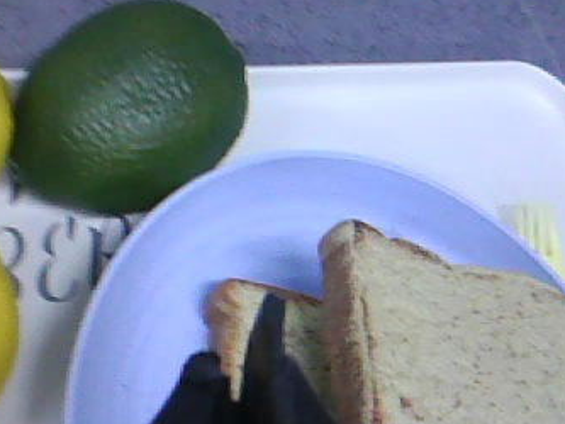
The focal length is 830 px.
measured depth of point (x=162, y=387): 283mm
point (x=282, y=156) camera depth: 307mm
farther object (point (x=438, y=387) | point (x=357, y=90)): Point (x=357, y=90)
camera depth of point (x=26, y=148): 266mm
